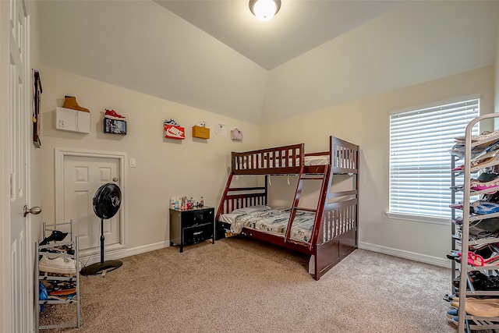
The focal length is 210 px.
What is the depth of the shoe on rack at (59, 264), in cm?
163.8
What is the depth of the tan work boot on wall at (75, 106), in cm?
249.6
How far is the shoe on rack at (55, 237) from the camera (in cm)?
192.7
